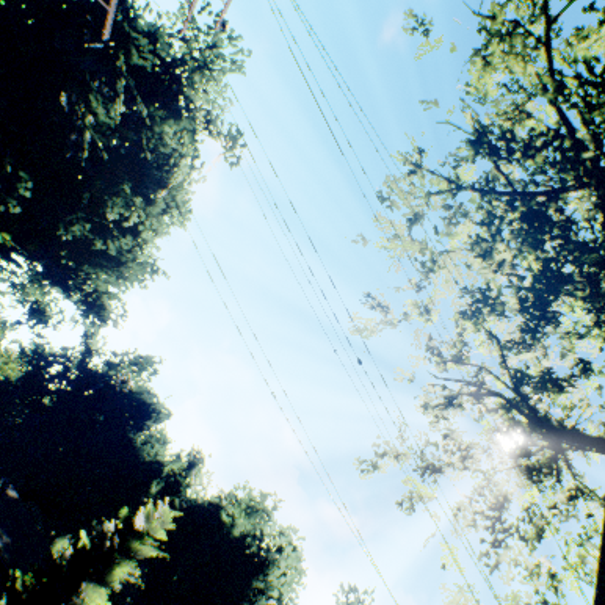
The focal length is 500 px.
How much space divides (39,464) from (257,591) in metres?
28.5

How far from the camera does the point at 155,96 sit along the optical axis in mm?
35760

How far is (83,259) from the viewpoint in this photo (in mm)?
46400

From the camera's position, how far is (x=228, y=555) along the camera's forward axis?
128 ft

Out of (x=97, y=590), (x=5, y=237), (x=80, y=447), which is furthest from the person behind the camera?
(x=80, y=447)

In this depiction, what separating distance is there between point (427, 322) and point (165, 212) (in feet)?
122

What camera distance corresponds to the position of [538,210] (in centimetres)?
1136

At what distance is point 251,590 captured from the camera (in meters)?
37.7

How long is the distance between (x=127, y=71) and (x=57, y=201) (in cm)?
1107

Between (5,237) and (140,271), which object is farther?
(140,271)

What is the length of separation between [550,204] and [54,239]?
1624 inches

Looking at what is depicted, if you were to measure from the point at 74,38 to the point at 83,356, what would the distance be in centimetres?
3369

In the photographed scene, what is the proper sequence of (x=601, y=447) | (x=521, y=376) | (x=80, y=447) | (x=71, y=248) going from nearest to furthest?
(x=601, y=447) → (x=521, y=376) → (x=71, y=248) → (x=80, y=447)

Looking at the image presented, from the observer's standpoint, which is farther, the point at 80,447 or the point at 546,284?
the point at 80,447

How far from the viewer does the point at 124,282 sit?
157 ft

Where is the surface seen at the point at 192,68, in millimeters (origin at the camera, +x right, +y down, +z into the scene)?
(-7730, -16530, 36790)

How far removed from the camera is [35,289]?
50.3 metres

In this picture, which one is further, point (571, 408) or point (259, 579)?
point (259, 579)

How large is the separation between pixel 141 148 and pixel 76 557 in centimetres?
3249

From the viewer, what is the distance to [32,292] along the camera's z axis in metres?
49.8

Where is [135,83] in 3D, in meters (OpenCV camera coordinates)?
(-10.86, -14.28, 34.25)

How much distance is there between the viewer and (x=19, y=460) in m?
50.3

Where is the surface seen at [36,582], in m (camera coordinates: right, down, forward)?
(-9.41, 10.00, 18.04)
